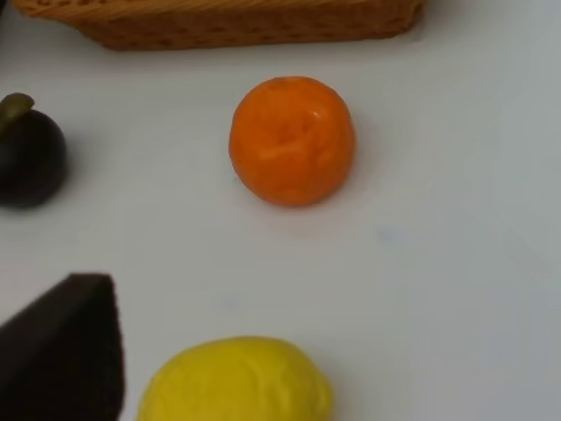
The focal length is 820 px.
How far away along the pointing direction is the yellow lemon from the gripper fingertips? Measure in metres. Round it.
0.18
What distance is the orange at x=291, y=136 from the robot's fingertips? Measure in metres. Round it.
0.33
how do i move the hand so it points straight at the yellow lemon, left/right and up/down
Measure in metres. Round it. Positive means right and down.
-0.06, 0.17
